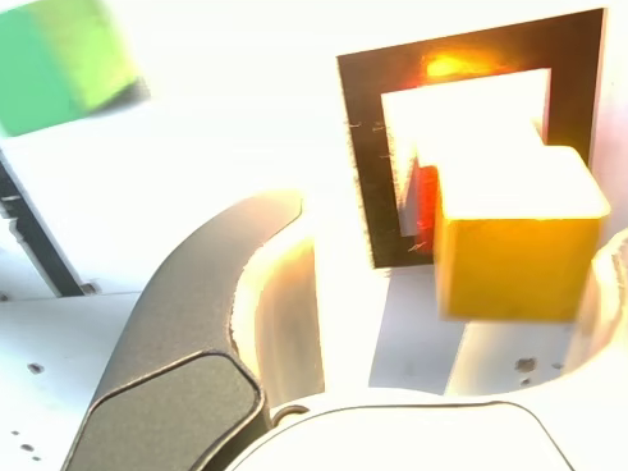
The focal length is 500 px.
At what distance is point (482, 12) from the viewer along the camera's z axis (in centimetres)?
17.9

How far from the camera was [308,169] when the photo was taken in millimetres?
225

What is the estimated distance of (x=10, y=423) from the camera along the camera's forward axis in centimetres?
39.4

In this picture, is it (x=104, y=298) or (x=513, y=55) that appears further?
(x=104, y=298)

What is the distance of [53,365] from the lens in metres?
0.340

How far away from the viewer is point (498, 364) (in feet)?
0.915

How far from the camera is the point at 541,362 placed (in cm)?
27.4

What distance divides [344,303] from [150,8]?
0.167 metres

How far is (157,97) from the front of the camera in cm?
21.6

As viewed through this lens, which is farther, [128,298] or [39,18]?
[128,298]

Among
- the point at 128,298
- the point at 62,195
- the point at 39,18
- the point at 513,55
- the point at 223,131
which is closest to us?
the point at 39,18

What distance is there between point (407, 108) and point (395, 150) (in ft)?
0.063

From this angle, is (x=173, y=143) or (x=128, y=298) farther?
(x=128, y=298)

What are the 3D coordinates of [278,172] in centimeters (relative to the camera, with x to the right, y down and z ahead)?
(-1.6, -2.9, 22.8)

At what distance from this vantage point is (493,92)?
19.5 centimetres

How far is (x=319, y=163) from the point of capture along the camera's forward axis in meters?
0.223

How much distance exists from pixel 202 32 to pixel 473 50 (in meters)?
0.105

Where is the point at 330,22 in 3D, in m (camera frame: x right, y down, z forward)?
(0.006, -0.080, 0.189)

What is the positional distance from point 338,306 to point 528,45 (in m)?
0.154

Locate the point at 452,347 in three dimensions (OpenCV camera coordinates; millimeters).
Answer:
(77, 62, 277)

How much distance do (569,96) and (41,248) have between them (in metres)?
0.272

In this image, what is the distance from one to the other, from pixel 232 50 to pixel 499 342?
0.200 meters

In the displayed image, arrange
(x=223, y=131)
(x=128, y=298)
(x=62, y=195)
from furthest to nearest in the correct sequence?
(x=128, y=298) → (x=62, y=195) → (x=223, y=131)
